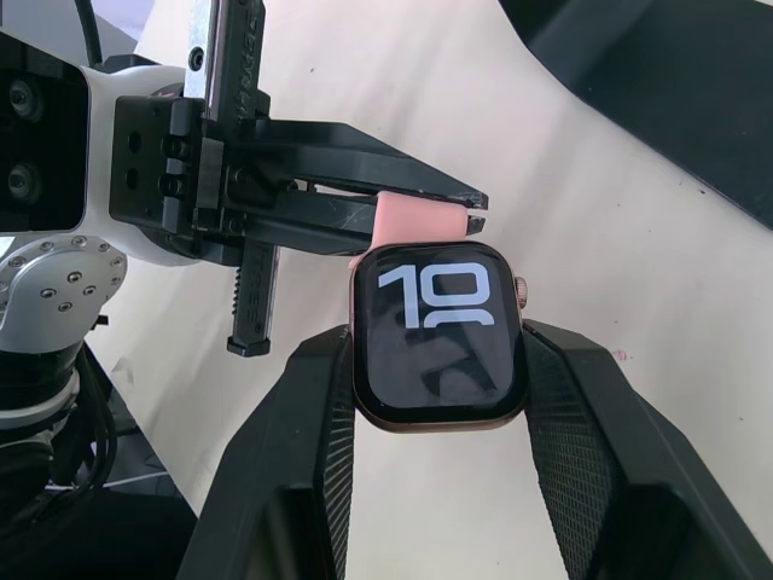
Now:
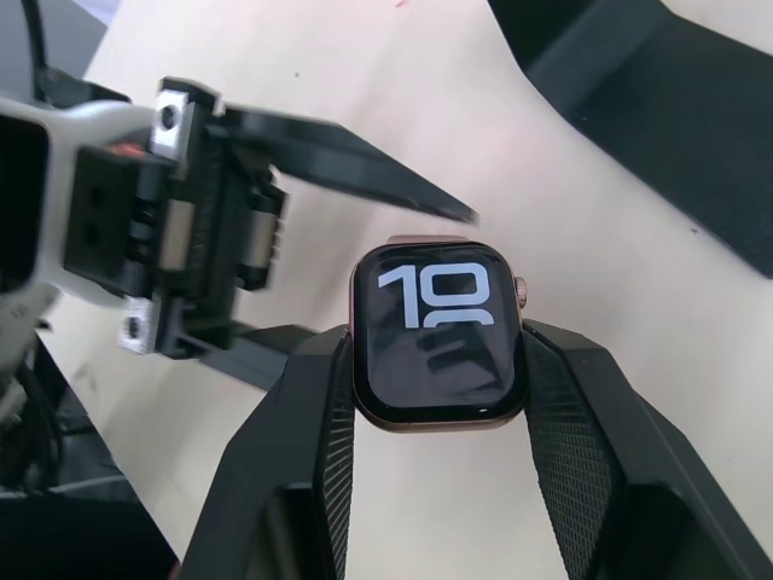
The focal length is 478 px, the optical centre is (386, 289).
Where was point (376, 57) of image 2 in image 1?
[384, 45]
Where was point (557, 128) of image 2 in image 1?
[563, 101]
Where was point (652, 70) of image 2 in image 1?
[656, 35]
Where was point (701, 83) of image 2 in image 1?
[705, 44]
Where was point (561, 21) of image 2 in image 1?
out of view
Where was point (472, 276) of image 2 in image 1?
moved
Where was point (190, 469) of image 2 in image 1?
hidden
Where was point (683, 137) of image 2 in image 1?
[687, 99]
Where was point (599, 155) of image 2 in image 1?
[605, 124]
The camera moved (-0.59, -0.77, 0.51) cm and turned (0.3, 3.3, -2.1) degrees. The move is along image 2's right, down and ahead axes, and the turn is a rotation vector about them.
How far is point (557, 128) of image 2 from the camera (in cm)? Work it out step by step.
Match in image 1: (563, 101)
Lens distortion: small
Corrected for the turn = (563, 101) rotated by (-0.3, -3.3, 2.1) degrees = (539, 114)
Disparity in x = 539 - 557 = -18 px
Pixels from centre = 539 - 386 = 153 px
Depth = (focal length * move right - pixels from centre * move ahead) / disparity = (478 * (-0.59) - 153 * 0.51) / (-18) = (-282.02 - 78.03) / (-18) = -360.05 / (-18) = 20.0 cm
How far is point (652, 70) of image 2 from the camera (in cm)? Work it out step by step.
Match in image 1: (656, 35)
Lens distortion: small
Corrected for the turn = (656, 35) rotated by (-0.3, -3.3, 2.1) degrees = (629, 55)
Disparity in x = 629 - 652 = -23 px
Pixels from centre = 629 - 386 = 243 px
Depth = (focal length * move right - pixels from centre * move ahead) / disparity = (478 * (-0.59) - 243 * 0.51) / (-23) = (-282.02 - 123.93) / (-23) = -405.95 / (-23) = 17.6 cm
